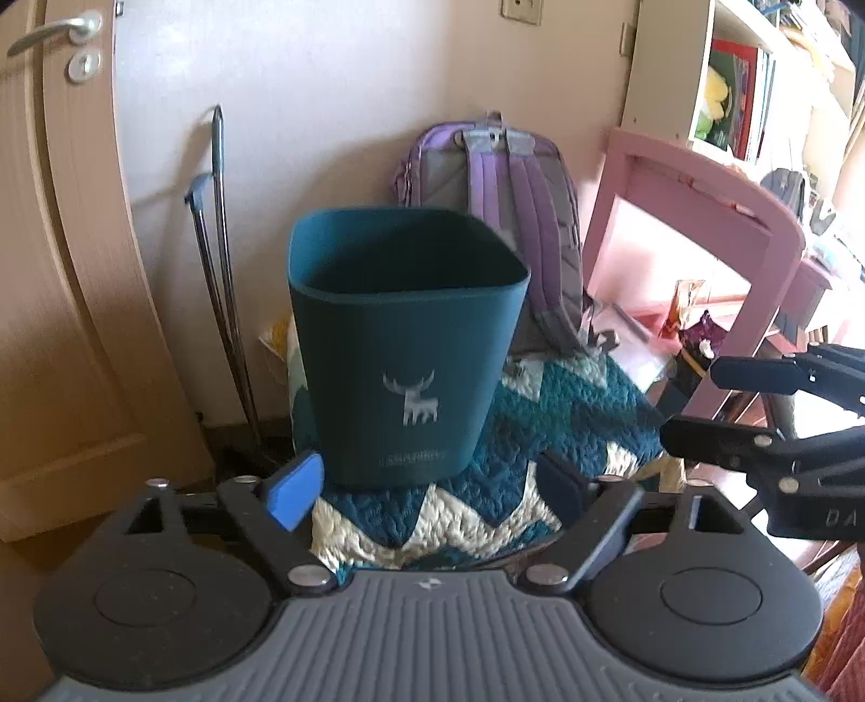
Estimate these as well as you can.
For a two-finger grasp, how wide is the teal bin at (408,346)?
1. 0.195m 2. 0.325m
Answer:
1
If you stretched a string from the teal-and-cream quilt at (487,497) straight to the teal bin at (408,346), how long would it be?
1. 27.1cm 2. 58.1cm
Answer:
1
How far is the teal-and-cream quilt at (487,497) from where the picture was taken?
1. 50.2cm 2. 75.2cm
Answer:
1
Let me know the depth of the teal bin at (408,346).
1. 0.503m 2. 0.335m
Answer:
2
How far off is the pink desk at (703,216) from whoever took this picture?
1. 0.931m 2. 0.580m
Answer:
2
